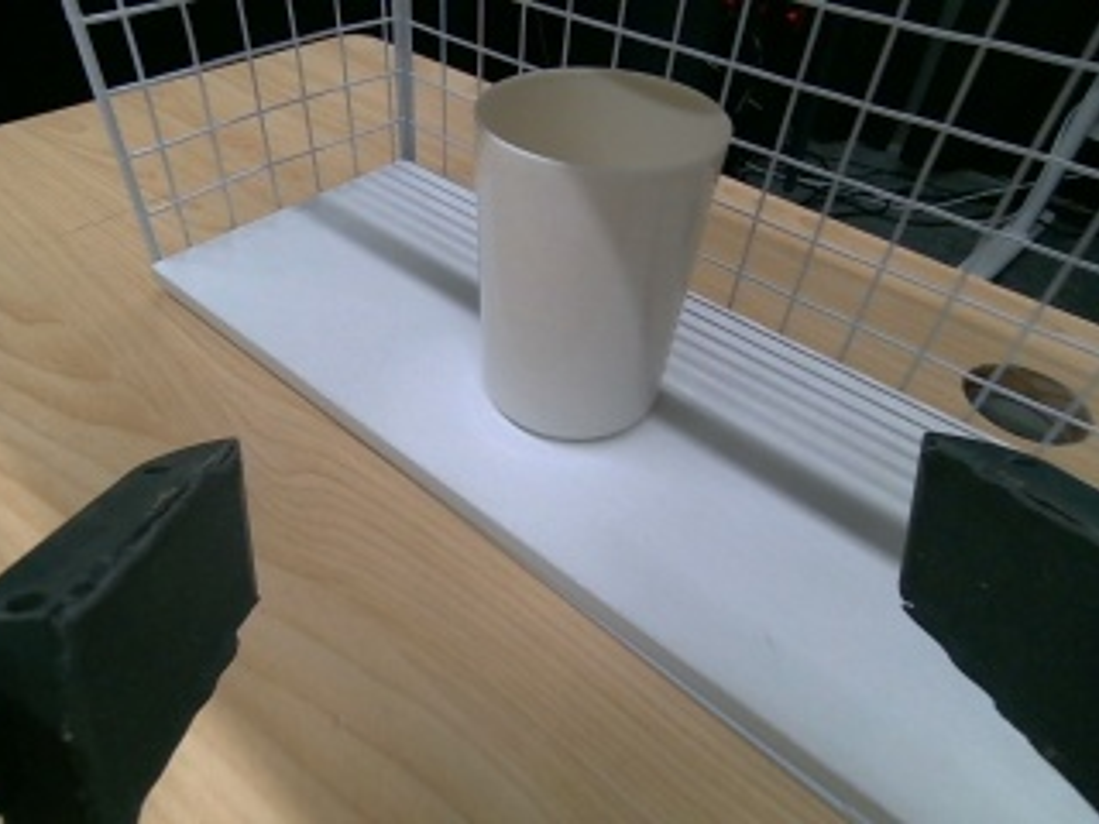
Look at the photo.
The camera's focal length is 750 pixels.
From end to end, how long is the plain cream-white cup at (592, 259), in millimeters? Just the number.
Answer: 118
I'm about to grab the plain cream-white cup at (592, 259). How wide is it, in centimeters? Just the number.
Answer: 6.4
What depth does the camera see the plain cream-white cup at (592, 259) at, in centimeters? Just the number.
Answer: 20.5
